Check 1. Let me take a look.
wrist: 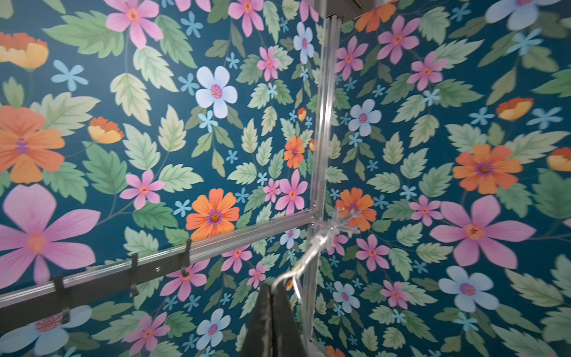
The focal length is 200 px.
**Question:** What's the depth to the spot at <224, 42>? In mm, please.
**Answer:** about 380 millimeters

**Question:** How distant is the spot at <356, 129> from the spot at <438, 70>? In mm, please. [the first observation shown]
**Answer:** about 200 millimeters

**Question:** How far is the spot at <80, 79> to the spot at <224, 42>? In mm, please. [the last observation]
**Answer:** about 232 millimeters

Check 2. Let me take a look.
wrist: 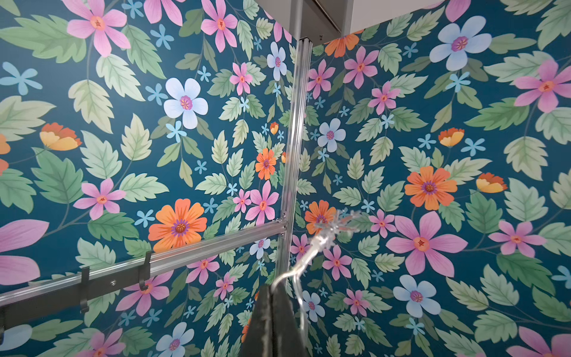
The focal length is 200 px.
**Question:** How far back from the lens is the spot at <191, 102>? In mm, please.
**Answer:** about 397 millimeters

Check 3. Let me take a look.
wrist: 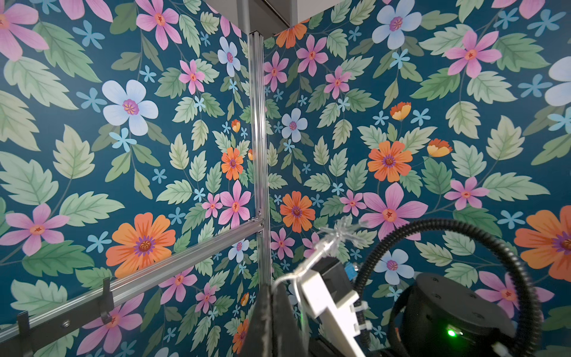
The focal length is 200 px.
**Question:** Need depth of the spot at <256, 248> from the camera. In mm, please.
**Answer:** about 667 millimeters

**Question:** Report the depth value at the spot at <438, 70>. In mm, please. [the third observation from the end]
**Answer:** about 415 millimeters

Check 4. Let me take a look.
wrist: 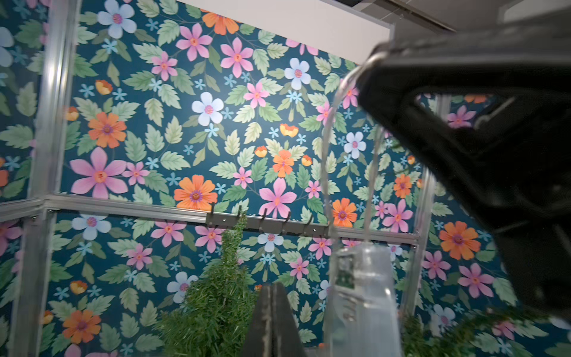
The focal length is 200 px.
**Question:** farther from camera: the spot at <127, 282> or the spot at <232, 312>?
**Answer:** the spot at <127, 282>

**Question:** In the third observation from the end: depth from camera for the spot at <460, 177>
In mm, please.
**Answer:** about 396 millimeters

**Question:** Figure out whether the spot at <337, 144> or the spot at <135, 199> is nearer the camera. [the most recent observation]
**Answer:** the spot at <135, 199>

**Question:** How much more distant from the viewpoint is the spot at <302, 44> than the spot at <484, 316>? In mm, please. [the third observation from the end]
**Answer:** about 211 millimeters

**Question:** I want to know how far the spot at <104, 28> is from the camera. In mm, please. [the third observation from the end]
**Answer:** about 290 millimeters

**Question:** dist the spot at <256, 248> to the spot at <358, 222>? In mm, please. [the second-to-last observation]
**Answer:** about 337 millimeters

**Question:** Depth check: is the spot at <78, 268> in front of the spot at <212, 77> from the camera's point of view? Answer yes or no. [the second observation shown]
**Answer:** yes

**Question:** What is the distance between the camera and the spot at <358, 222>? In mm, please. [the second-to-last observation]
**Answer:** about 514 millimeters

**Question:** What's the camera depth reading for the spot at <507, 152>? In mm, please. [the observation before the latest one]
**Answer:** about 353 millimeters

